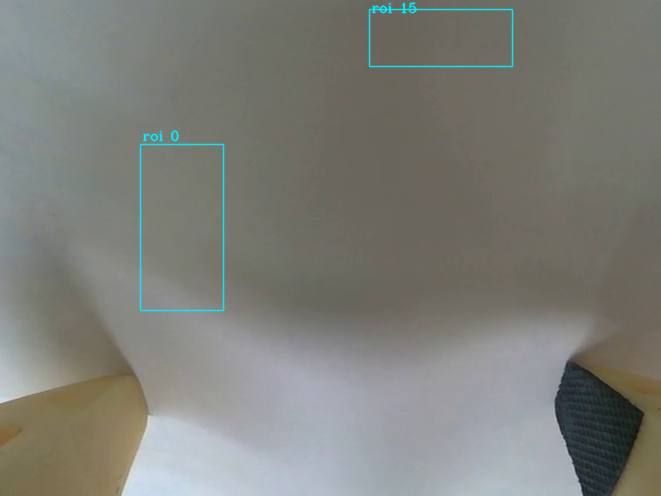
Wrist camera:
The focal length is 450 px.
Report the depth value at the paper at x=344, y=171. 6.7 centimeters
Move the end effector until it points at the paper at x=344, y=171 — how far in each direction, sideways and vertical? left by 0.2 centimeters, up by 4.9 centimeters
